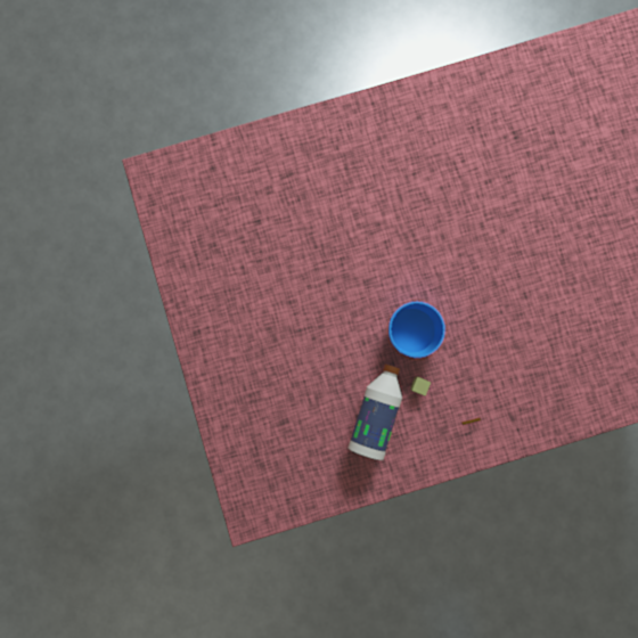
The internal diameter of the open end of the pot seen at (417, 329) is 0.10 meters.
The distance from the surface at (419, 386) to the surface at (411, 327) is 0.12 meters.
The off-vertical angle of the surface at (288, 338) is 90 degrees.
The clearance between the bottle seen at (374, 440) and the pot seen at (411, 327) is 0.03 meters.
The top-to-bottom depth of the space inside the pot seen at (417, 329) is 0.05 meters.
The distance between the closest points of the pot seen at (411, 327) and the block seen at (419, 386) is 0.04 meters.
